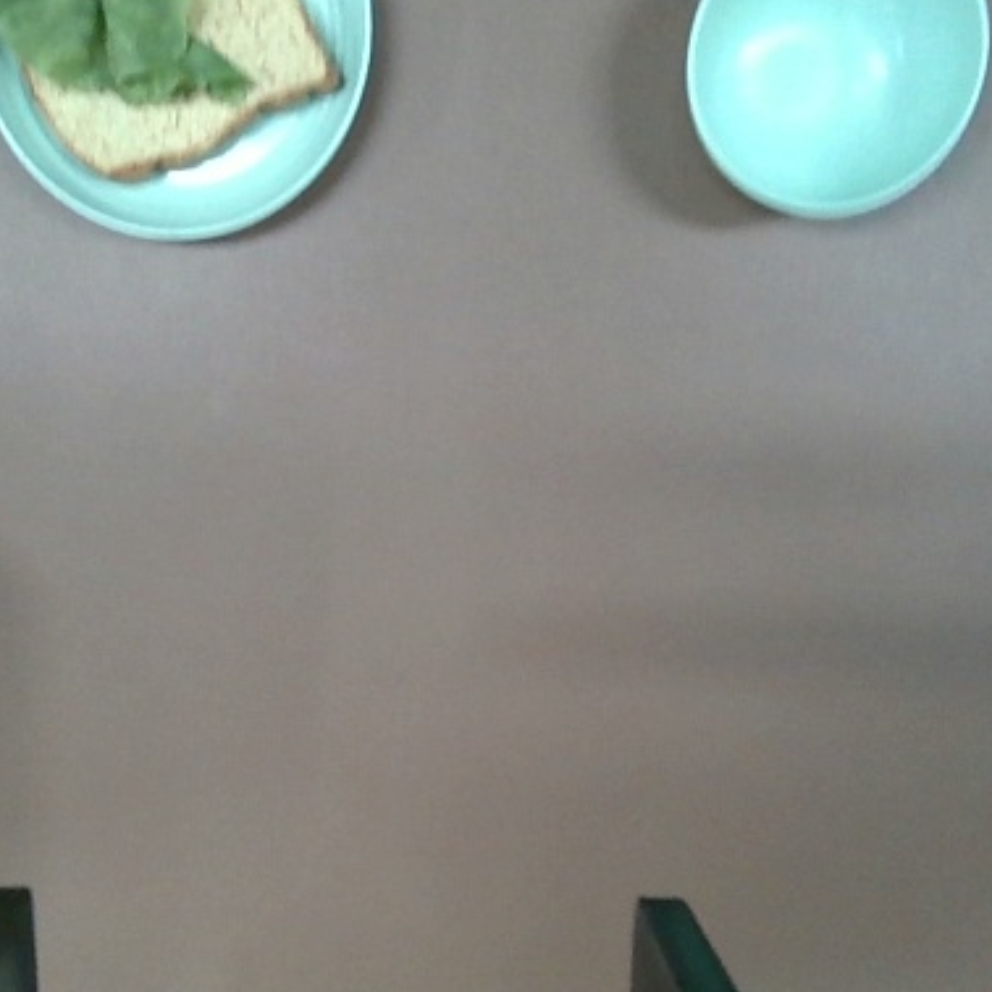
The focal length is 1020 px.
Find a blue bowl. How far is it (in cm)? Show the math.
Position in the image: (843, 38)
Edge pixels: (688, 72), (985, 72)
Apparent size = 985 - 688 = 297 px
Physical size: about 13.3 cm
Distance = focal length * physical size / apparent size = 1020 * 13.3 / 297 = 45.7 cm
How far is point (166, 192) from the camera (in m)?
0.530
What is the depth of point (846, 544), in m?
0.565
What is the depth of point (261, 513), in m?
0.574
